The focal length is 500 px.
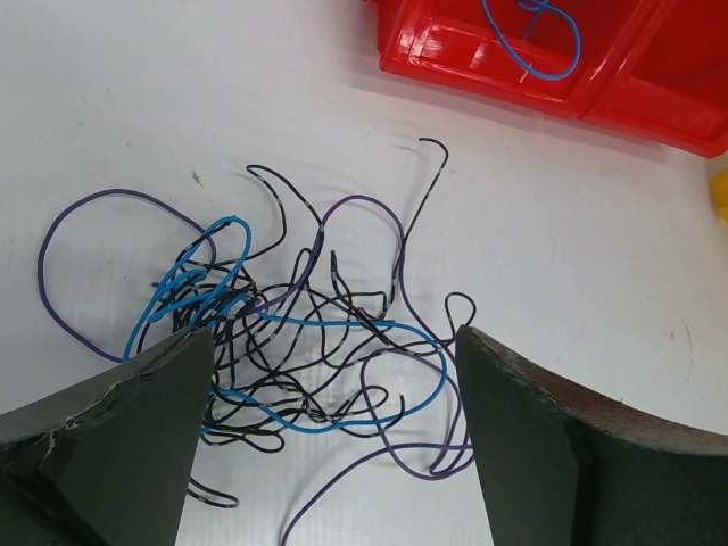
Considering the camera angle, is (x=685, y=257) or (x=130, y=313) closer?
(x=130, y=313)

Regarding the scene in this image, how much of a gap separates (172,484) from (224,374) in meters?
0.093

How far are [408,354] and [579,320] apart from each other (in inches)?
4.57

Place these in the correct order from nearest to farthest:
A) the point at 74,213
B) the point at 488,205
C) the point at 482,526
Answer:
the point at 74,213 → the point at 482,526 → the point at 488,205

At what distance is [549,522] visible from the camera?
0.085m

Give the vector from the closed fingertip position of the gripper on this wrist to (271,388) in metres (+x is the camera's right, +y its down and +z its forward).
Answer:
(-0.031, 0.030, 0.063)

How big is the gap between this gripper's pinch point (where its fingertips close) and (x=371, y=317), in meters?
0.088

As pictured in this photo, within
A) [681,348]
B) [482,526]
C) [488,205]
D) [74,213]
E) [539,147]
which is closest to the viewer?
[74,213]

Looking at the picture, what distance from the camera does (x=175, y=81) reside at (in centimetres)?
21.5

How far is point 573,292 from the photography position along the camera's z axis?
0.294 m

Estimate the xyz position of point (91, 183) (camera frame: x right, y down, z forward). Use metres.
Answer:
(-0.111, -0.036, 0.194)

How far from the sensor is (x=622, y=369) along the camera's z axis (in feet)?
0.989

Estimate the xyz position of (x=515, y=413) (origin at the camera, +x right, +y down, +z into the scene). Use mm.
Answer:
(31, 29, 102)

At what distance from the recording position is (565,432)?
0.079 m

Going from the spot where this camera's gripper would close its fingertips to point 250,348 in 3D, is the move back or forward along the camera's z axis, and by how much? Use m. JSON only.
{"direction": "forward", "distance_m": 0.061}

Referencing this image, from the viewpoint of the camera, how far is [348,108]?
0.819ft

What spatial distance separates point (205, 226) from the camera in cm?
21.1

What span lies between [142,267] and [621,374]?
0.272 m

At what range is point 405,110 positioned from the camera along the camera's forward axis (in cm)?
26.4

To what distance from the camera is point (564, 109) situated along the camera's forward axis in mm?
269

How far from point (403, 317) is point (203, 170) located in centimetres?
11.6

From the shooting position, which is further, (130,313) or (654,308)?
(654,308)

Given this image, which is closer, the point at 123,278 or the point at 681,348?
the point at 123,278

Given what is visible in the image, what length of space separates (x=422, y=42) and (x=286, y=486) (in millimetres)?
205

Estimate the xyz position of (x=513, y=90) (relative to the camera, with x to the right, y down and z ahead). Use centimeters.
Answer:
(7.5, -9.2, 25.3)

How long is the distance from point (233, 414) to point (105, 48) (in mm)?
165

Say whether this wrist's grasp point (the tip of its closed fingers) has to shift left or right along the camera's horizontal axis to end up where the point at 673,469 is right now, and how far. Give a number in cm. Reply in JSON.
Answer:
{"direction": "right", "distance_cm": 4.3}
